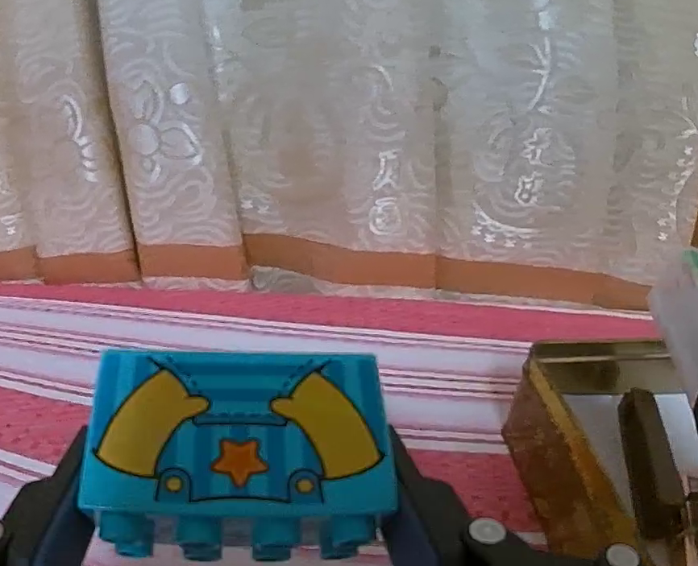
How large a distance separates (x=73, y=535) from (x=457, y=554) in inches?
2.83

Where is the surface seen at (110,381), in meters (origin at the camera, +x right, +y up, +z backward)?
(-0.050, -0.021, -0.095)

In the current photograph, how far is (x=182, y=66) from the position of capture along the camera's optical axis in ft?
0.991

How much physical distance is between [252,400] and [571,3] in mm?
366

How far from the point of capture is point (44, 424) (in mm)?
225

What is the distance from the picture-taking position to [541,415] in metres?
0.216

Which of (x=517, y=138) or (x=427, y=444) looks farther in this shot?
(x=517, y=138)

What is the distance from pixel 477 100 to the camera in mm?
349

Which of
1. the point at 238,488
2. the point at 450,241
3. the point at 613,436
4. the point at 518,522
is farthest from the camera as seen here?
the point at 450,241

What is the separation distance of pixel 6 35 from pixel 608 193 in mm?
495

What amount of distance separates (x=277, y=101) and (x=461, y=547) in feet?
1.110

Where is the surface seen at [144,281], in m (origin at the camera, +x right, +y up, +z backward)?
(-0.170, 0.002, -0.388)

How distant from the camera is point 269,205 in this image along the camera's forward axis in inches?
15.33

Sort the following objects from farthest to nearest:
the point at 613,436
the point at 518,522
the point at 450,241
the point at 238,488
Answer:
the point at 450,241 → the point at 613,436 → the point at 518,522 → the point at 238,488

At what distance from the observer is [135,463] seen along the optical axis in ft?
0.275

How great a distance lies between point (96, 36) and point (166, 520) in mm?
342

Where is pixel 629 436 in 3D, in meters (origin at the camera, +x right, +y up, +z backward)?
(0.163, -0.080, -0.236)

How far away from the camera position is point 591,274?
411mm

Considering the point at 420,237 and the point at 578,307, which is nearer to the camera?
the point at 420,237

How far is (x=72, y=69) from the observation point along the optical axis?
295mm

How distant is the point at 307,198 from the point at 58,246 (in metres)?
0.217

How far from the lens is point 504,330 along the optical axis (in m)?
0.370

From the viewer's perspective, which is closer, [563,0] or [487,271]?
[563,0]
